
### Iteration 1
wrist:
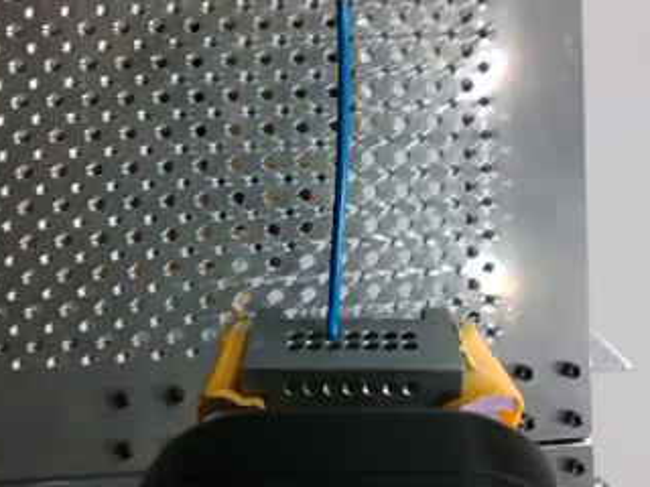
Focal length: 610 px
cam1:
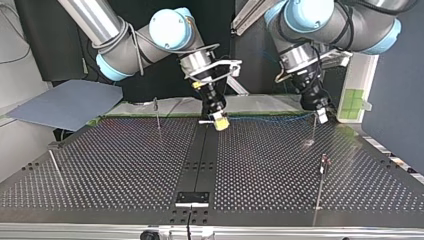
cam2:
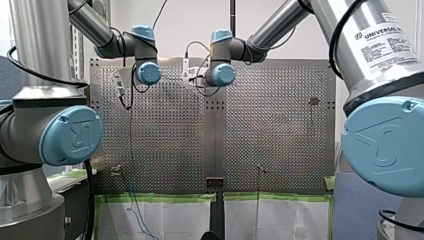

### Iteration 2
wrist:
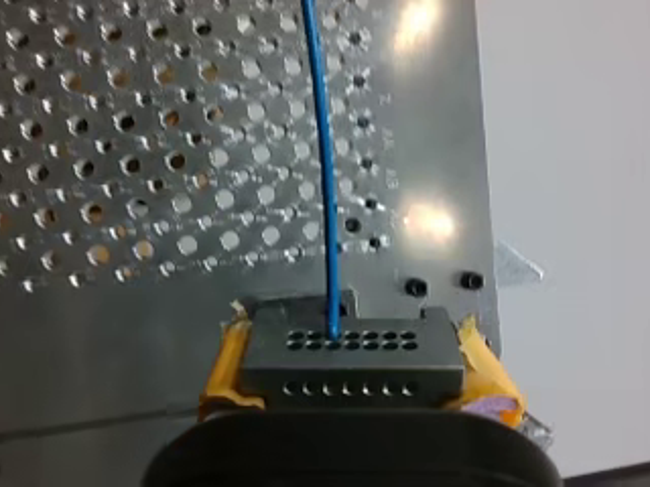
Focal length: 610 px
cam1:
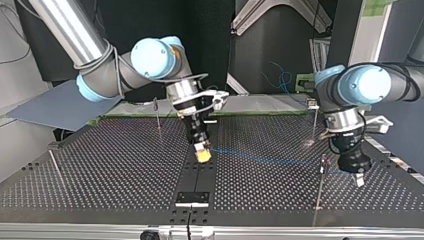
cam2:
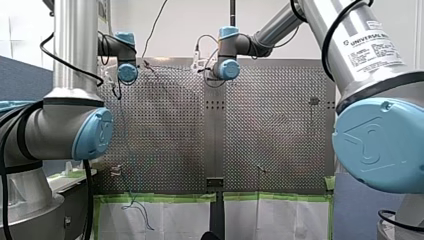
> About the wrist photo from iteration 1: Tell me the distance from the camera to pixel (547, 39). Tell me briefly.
The camera sees pixel (547, 39) at a depth of 14.5 inches.
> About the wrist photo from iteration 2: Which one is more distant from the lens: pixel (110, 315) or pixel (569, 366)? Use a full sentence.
In terms of distance to the camera, between pixel (110, 315) and pixel (569, 366) the larger belongs to pixel (569, 366).
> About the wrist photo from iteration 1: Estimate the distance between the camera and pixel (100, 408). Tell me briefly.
The range from the camera to pixel (100, 408) is 14.2 inches.
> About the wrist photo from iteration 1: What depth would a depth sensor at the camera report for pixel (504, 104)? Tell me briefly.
Pixel (504, 104) sits 14.5 inches from the camera.
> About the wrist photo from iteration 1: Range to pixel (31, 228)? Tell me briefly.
The depth of pixel (31, 228) is 14.1 inches.
